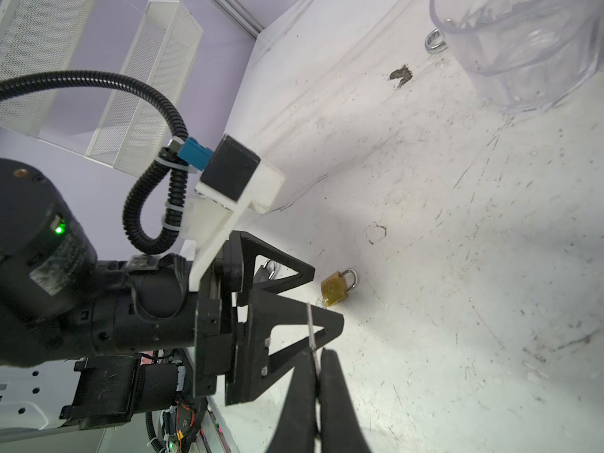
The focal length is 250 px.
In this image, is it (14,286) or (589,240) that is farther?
(589,240)

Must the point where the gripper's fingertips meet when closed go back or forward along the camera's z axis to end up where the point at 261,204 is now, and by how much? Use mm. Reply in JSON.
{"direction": "forward", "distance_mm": 68}

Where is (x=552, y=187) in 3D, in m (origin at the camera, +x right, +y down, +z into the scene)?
(0.160, -0.023, 0.153)

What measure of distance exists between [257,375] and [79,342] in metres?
0.102

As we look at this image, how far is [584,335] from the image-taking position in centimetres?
12.9

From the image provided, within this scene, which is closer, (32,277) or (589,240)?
(32,277)

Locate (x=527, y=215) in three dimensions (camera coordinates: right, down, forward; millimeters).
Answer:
(148, -7, 159)

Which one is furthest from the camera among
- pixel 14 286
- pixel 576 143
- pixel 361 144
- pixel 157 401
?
pixel 157 401

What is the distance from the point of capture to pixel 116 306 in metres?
0.158

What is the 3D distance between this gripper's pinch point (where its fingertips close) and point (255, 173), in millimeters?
106

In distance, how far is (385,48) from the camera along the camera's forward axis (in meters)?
0.303

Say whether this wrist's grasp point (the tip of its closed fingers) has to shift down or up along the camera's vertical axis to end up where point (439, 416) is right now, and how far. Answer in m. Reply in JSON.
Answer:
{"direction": "down", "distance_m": 0.071}

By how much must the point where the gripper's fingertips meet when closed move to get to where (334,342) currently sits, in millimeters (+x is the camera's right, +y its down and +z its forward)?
(27, 56, 150)

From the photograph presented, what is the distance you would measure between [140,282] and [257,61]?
632mm

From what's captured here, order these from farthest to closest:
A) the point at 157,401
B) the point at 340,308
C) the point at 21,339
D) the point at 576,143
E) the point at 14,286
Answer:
the point at 157,401, the point at 340,308, the point at 576,143, the point at 21,339, the point at 14,286

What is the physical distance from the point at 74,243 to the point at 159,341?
0.250 feet

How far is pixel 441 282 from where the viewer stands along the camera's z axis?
7.40 inches

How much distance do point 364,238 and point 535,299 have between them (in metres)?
0.134

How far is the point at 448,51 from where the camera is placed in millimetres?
236

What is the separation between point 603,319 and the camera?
0.125 m

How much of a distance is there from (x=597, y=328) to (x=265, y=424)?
289 millimetres

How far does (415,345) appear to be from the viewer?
19.0cm

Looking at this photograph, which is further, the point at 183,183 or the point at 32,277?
the point at 183,183

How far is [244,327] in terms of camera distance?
163 mm

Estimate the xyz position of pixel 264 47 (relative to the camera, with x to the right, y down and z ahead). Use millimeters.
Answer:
(-91, -420, 631)

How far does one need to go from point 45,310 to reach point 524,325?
250 mm

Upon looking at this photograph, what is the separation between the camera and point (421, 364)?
18.4cm
